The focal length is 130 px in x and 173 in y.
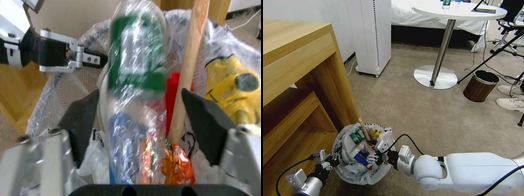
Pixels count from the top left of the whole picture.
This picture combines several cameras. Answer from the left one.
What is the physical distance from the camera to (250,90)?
0.10 metres

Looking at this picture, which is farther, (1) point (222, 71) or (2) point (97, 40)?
(2) point (97, 40)

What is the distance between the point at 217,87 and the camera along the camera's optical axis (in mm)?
123

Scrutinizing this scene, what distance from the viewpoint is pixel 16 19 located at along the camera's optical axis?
0.459 feet

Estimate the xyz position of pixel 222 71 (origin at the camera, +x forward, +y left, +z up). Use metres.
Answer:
(0.122, -0.086, 0.019)

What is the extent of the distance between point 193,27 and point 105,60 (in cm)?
13.4

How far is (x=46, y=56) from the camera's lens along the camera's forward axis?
0.15 metres

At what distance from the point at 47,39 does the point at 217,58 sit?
0.606 feet

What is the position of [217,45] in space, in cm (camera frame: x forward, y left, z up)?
(12.7, -8.5, 3.8)

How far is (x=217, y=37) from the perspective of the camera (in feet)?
0.42

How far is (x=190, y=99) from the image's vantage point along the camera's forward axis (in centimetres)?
11.1

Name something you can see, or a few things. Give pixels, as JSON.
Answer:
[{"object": "wooden stick", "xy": [190, 54]}, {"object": "clear green-labelled bottle", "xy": [135, 82]}]

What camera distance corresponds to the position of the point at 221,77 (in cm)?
12.2

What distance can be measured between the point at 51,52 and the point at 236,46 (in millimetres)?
196

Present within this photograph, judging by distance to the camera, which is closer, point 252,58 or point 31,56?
point 252,58

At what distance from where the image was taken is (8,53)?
0.15 metres
